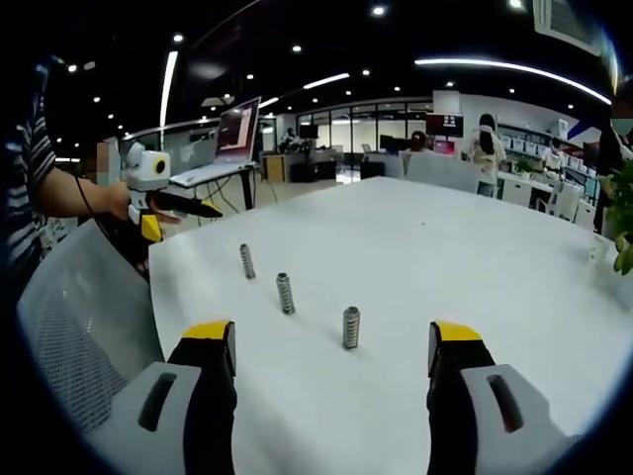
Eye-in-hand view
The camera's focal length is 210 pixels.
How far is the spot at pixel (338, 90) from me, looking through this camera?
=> 5.1 metres.
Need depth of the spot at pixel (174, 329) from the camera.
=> 0.2 metres.
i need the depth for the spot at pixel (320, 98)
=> 5.3 metres.
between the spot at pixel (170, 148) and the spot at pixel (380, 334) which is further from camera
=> The spot at pixel (170, 148).
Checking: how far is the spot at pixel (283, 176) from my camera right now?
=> 5.1 metres.
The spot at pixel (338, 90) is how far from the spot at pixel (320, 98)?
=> 0.6 metres.
